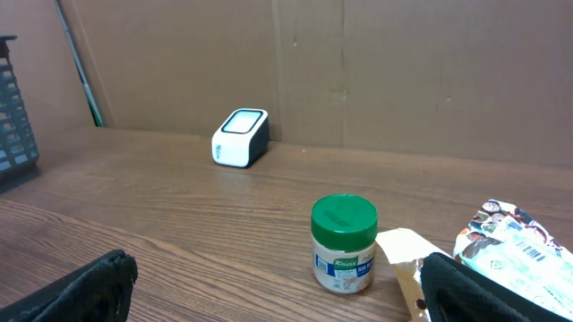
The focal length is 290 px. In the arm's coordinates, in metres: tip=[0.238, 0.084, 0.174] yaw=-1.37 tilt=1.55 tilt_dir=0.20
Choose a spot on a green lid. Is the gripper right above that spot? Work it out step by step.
Green lid: pixel (345, 215)
Going straight down, the gripper lands: below the image
Offset right in the image ≈ 0.053 m
Offset up in the image ≈ 0.164 m
Image right, in the arm's axes = (cos(yaw), sin(yaw)) = (cos(-1.37), sin(-1.37)) = (0.199, -0.980)
Image up, in the arm's axes = (-sin(yaw), cos(yaw)) = (0.980, 0.199)
Move = offset right × image right + offset up × image up = 0.053 × (0.199, -0.980) + 0.164 × (0.980, 0.199) = (0.171, -0.019) m
Target = tip + move = (0.238, 0.084) + (0.171, -0.019) = (0.409, 0.065) m
Length of the move = √(0.171² + (-0.019)²) = 0.172 m
Lined up (within 0.02 m)? 0.172 ≥ 0.02, so no
